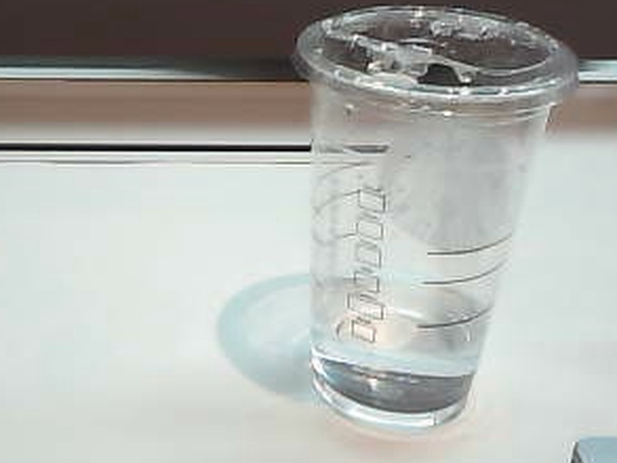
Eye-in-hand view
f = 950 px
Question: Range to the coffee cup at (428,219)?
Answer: 13.3 in

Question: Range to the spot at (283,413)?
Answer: 15.4 in

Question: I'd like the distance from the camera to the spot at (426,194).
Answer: 13.1 in

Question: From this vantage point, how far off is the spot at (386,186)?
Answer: 13.1 in

